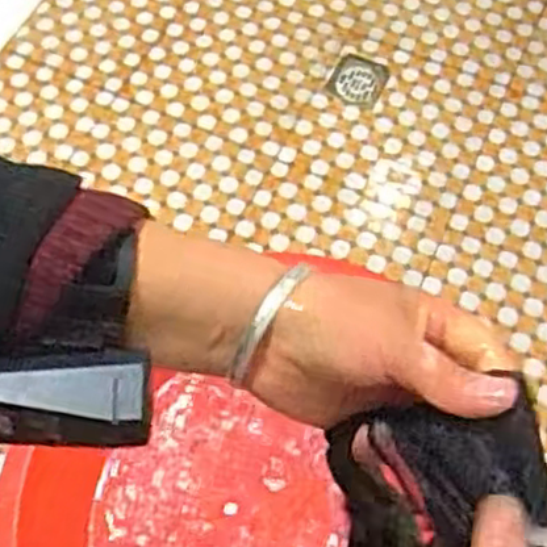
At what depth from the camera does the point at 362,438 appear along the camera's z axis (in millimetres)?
392

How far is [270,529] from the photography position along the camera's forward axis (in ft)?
3.876

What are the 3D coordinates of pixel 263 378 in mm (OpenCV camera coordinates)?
(-3, 44, 392)

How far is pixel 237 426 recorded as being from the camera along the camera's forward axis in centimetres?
122.5

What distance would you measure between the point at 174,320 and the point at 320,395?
0.072 metres

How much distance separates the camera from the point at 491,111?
1453 mm

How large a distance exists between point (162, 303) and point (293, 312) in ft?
0.181

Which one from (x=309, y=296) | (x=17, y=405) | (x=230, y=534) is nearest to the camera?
(x=17, y=405)

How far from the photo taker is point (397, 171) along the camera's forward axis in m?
1.399

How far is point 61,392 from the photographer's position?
35.3 cm

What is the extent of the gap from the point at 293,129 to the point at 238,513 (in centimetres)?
61.0

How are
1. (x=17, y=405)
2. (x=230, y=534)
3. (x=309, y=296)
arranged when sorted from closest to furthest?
(x=17, y=405) < (x=309, y=296) < (x=230, y=534)

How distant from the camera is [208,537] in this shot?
3.883ft

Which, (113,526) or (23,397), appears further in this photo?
(113,526)

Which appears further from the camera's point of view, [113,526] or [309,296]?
[113,526]

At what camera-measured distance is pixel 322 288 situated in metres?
0.389

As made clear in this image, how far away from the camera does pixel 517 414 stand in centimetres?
37.1

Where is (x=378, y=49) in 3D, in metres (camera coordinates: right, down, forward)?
(0.185, -0.397, 1.521)

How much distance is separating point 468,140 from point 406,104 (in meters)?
0.123

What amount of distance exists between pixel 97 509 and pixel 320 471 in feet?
0.937

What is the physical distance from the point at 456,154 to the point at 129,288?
111.8cm

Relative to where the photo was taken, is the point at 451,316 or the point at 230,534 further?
the point at 230,534

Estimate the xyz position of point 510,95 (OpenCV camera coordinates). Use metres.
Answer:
(0.407, -0.305, 1.463)
